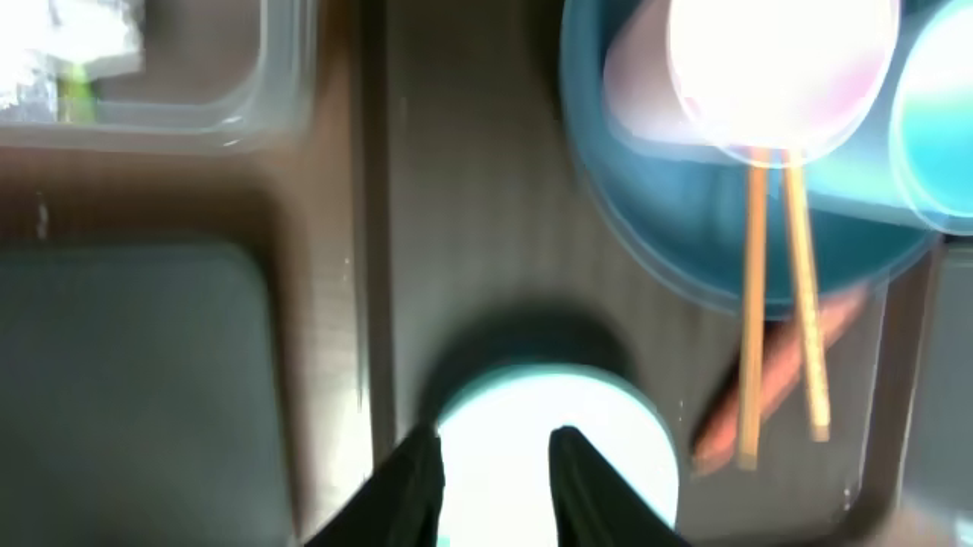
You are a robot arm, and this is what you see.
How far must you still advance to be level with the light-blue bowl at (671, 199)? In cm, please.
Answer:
approximately 16.0 centimeters
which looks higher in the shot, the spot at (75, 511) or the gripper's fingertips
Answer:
the gripper's fingertips
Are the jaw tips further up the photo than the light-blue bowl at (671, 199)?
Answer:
no
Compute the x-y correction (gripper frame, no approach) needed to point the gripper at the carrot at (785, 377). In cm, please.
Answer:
14.8 centimeters to the right, 8.2 centimeters down
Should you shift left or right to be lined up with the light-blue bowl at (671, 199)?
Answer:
right
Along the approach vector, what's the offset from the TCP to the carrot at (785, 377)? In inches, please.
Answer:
approximately 5.0 inches
